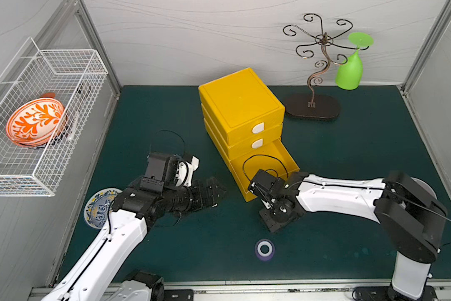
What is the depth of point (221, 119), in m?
0.856
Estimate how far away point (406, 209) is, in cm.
52.8
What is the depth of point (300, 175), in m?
0.668
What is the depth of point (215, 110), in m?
0.876
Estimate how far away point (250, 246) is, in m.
0.835
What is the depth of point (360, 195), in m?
0.528
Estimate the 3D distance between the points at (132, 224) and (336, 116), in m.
0.825
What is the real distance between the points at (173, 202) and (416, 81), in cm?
104.8
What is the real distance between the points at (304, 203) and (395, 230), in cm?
19.0
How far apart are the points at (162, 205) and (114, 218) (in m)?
0.094
